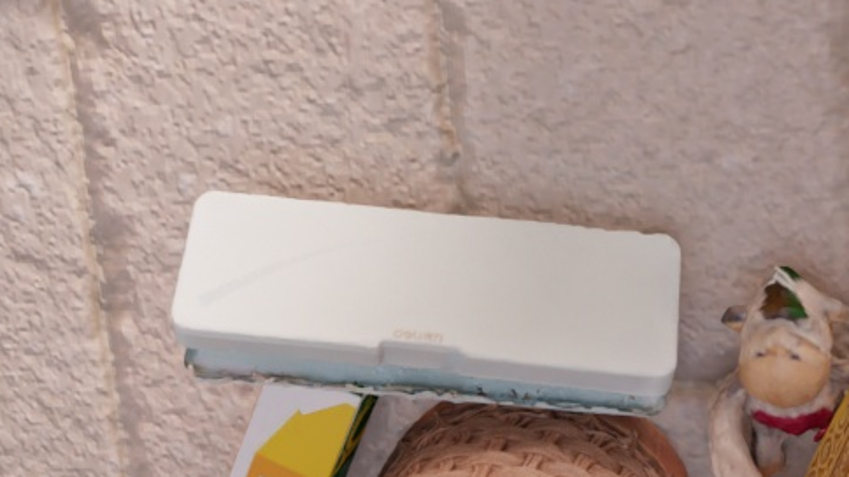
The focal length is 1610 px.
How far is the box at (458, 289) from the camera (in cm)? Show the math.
Opposite edges: (175, 279), (679, 330)
Real span ≈ 20.2 cm
Apparent span = √((679 − 175)² + (330 − 279)²) = 507 px
Depth = focal length × real span / apparent span = 1610 × 20.2 / 507 = 64.1 cm
